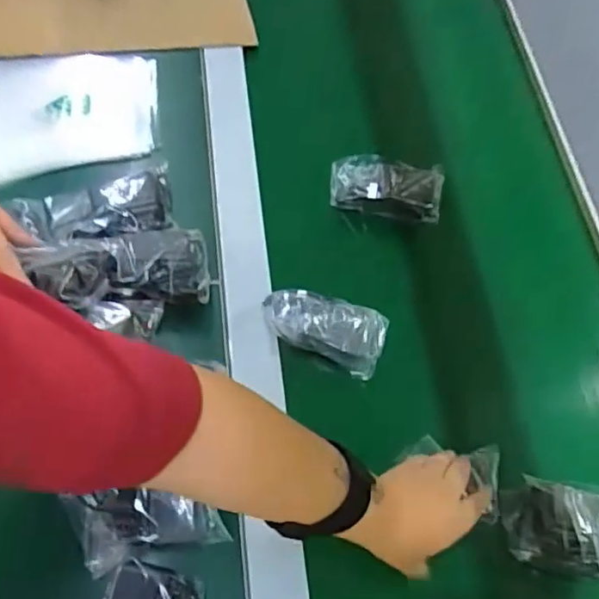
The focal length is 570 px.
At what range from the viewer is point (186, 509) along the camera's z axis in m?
0.439

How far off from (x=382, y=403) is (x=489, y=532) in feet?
2.370

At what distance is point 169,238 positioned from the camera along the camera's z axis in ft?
1.876

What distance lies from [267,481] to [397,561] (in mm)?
158

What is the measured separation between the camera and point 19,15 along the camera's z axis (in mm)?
879

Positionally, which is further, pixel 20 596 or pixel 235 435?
pixel 20 596

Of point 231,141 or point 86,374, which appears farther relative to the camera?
point 231,141

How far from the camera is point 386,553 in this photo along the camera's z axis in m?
0.426

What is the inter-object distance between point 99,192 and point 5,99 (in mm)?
211

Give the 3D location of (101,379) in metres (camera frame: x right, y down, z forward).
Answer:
(-0.088, 0.036, 0.246)

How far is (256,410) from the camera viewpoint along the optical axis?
34.8 cm

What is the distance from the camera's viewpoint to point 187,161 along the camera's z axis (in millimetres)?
835

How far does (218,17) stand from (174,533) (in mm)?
746

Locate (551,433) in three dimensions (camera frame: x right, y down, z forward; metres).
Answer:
(0.496, 0.270, 1.140)

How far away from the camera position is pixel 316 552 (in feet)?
1.755

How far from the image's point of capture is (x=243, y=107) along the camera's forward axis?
833mm

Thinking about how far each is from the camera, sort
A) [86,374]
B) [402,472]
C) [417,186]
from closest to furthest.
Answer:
1. [86,374]
2. [402,472]
3. [417,186]

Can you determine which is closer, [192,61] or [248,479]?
[248,479]

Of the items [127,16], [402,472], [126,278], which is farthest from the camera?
[127,16]

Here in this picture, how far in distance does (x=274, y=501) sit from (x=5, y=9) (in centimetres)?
87.0

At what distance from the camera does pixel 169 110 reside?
31.53 inches

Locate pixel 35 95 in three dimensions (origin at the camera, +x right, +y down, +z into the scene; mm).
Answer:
(-311, -237, 681)

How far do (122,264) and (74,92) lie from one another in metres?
0.286
